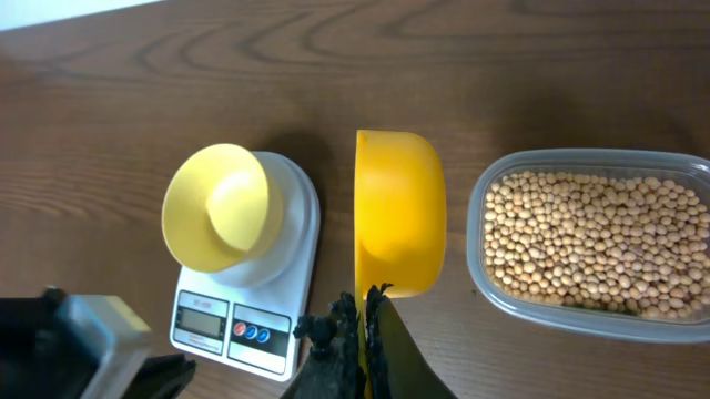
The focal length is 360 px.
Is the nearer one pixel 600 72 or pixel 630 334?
pixel 630 334

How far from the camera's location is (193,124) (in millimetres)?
471

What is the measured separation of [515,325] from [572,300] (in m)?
0.070

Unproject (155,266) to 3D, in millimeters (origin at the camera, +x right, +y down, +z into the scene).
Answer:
(-239, 84, 436)

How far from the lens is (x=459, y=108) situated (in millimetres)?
357

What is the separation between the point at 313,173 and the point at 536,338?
0.260 meters

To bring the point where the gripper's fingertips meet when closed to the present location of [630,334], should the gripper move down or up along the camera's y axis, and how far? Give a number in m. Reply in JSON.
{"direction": "down", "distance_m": 0.048}

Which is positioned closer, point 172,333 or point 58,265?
point 172,333

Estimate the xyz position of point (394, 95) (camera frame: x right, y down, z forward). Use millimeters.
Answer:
(46, -109, 384)

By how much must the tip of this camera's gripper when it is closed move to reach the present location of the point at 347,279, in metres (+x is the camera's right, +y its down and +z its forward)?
(-0.004, 0.046, 0.258)

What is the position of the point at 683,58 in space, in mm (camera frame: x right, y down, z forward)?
(282, -119, 304)

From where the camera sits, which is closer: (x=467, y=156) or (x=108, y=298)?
(x=108, y=298)

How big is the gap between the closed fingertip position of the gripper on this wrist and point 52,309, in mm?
156

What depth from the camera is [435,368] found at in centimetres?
31.0

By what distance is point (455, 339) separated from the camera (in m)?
0.310

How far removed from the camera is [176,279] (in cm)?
42.1

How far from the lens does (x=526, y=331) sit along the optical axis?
0.964 ft

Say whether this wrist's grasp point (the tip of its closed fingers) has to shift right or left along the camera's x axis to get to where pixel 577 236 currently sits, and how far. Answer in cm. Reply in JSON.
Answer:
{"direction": "right", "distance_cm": 16.4}

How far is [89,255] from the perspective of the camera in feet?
1.569

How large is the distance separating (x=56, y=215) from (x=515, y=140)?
0.617m

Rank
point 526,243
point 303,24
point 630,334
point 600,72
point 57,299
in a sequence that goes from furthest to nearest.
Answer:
point 303,24 → point 600,72 → point 526,243 → point 630,334 → point 57,299

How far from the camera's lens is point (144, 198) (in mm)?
469

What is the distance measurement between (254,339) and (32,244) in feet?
1.359

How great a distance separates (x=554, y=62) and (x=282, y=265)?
32.2 centimetres

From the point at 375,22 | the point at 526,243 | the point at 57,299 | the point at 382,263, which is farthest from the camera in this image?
the point at 375,22

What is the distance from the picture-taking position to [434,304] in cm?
32.2

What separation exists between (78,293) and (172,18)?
1.354 ft
